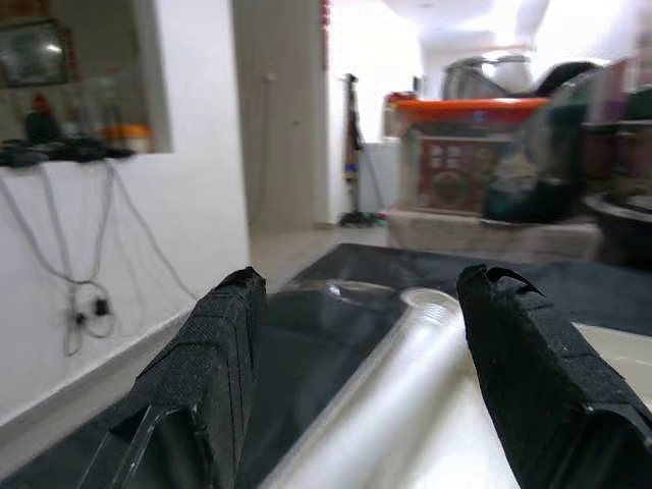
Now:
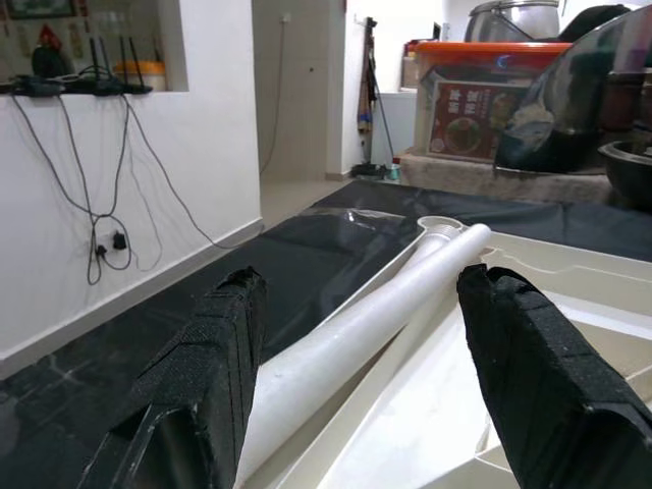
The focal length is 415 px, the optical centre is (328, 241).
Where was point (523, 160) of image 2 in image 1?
[510, 212]
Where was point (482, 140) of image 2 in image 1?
[467, 193]
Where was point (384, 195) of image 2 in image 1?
[370, 260]
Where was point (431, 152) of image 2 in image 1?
[417, 207]
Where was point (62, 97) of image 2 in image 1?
[44, 165]
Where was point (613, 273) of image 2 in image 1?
[623, 354]
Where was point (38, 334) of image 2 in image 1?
[7, 416]
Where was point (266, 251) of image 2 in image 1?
hidden
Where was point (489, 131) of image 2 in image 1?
[474, 185]
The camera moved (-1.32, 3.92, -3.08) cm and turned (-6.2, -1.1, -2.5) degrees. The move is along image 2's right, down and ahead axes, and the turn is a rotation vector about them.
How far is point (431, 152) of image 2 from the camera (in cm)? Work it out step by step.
Same point in image 1: (417, 207)
Lens distortion: small
Without the rotation = (417, 207) rotated by (6.2, 1.1, 2.5) degrees = (429, 165)
Parallax in y = 165 - 152 = 13 px
Pixels from centre = 165 - 241 = -76 px
Depth = (focal length * move down - pixels from centre * move ahead) / parallax = (415 * 3.92 - (-76) * (-3.08)) / 13 = (1626.8 - 234.08) / 13 = 1392.72 / 13 = 107.1 cm
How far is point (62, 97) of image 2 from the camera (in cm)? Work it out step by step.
Same point in image 1: (44, 165)
Lens distortion: small
Without the rotation = (44, 165) rotated by (6.2, 1.1, 2.5) degrees = (53, 106)
Parallax in x = 53 - 62 = -9 px, too small to triangulate
Depth ≈ 121.1 cm
